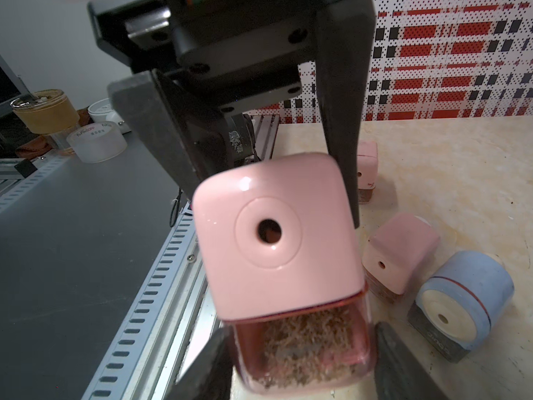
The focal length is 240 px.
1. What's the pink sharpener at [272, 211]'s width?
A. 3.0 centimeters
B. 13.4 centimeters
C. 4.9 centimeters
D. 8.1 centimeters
C. 4.9 centimeters
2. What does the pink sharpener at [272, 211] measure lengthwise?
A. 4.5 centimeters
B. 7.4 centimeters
B. 7.4 centimeters
